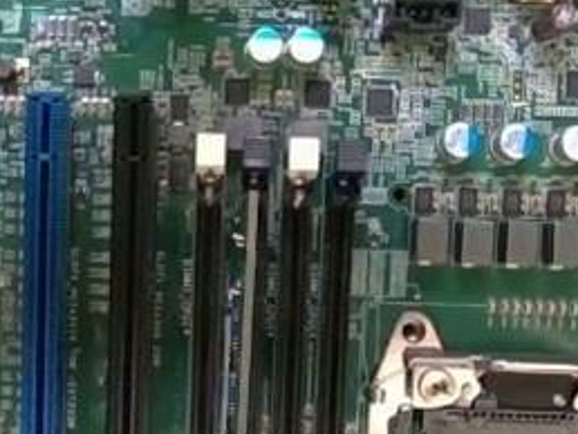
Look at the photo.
### how far away is the surface at (x=417, y=385) from the camera in this shot
Reply in plain English.
Roughly 8.4 in.

### How far back from the lens is the surface at (x=547, y=323)? Reply in plain English.
Roughly 8.7 in from the viewpoint.

### Tell me the distance from the viewpoint to the surface at (x=113, y=426). Reply in plain English.
That's 8.0 in.

### Please verify whether the lens is less than 20 in from the surface at (x=455, y=117).
Yes

